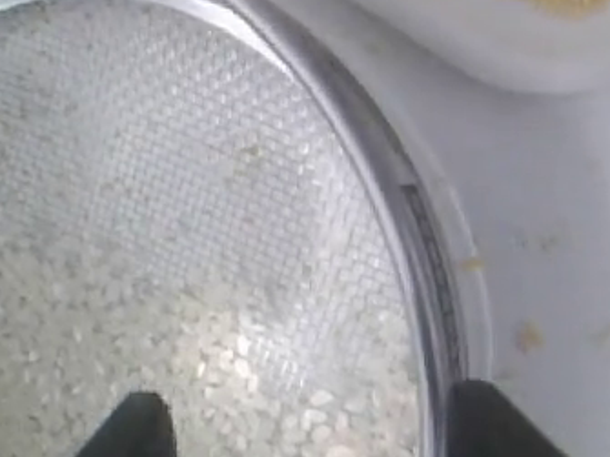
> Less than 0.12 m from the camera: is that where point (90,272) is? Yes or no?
No
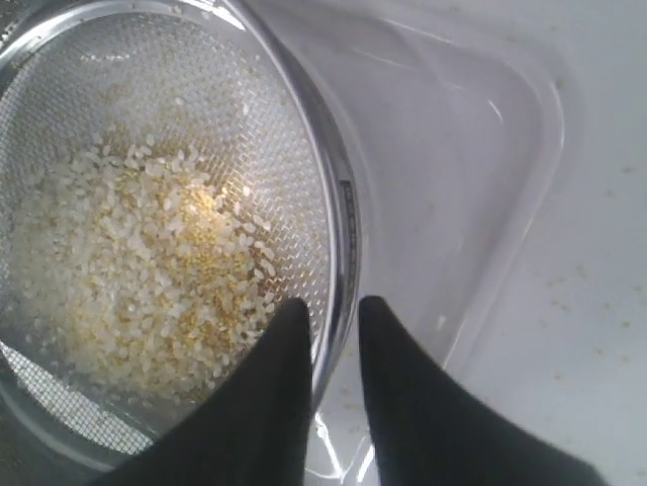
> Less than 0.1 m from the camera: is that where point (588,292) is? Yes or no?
No
